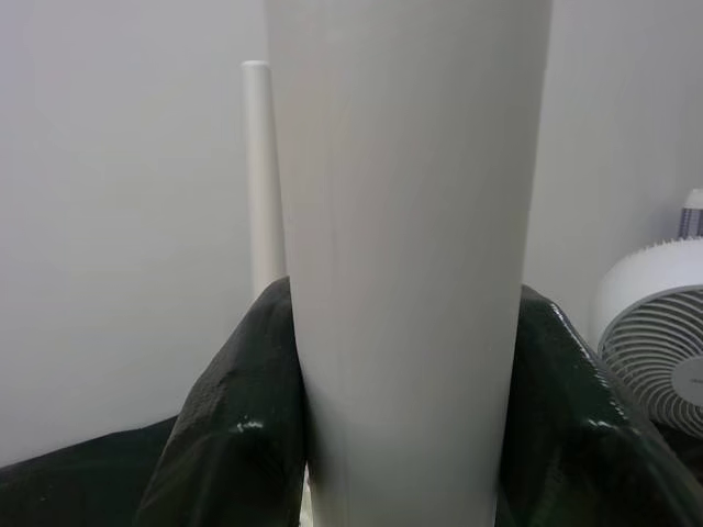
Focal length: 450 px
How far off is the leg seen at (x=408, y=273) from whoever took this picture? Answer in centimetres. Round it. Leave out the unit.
5

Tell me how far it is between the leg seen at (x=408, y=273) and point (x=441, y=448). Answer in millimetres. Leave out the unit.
26

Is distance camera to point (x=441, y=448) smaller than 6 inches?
yes

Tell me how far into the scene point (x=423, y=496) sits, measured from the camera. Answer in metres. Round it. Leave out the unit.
0.07

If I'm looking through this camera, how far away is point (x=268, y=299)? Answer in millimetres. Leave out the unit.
76

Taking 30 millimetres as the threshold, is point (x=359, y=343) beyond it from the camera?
yes

